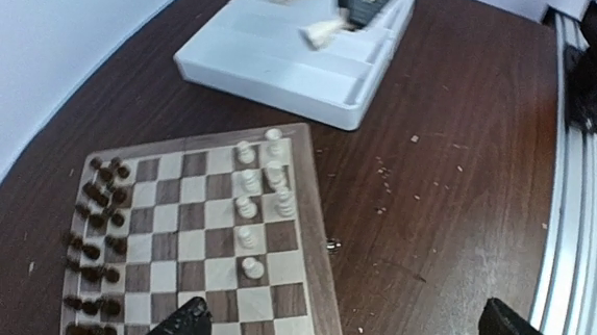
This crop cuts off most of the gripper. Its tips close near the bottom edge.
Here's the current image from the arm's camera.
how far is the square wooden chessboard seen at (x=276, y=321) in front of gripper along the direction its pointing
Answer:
11.6 cm
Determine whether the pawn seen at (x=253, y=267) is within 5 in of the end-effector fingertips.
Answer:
No
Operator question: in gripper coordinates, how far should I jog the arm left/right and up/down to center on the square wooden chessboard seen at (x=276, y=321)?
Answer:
Left 5.9 cm / down 16.4 cm
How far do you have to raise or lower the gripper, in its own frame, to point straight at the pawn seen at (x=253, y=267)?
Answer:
Down 12.3 cm
